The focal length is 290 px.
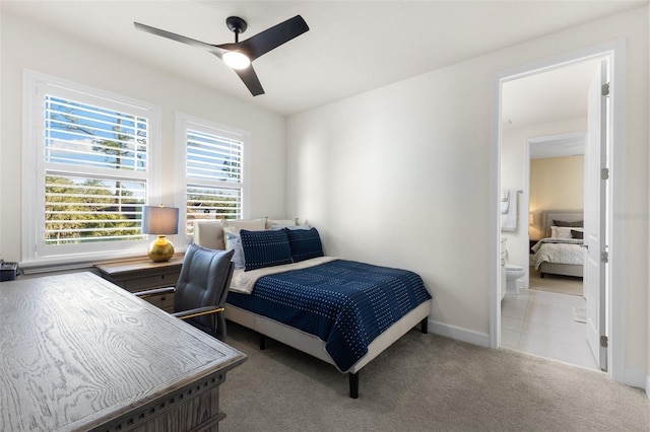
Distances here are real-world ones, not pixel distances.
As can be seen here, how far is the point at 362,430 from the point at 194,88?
3619mm

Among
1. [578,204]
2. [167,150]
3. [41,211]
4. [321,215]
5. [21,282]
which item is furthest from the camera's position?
[578,204]

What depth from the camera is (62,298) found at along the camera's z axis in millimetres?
1403

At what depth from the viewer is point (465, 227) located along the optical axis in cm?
277

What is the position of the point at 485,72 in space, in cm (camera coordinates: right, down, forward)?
(150, -134, 266)

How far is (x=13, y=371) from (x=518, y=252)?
564 centimetres

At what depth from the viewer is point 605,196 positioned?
86.7 inches

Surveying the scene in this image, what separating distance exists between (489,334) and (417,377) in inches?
37.9

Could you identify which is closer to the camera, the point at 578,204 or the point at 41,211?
the point at 41,211

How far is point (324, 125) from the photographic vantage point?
394 cm

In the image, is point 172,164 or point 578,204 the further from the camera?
point 578,204

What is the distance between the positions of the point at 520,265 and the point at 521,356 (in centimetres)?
272

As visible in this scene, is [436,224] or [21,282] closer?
[21,282]

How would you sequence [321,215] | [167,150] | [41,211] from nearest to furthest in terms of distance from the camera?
[41,211] → [167,150] → [321,215]

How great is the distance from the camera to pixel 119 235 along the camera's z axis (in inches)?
109

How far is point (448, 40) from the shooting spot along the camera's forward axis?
245 cm

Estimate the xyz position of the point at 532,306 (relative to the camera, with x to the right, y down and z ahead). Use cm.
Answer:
(273, 120, 376)

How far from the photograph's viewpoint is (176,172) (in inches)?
125

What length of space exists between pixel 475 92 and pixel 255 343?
3.16 meters

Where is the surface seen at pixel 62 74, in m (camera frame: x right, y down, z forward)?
(-2.25, -1.22, 2.45)

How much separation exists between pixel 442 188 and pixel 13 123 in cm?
372

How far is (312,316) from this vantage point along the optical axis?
6.88 feet

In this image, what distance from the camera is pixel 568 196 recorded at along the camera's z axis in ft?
20.7
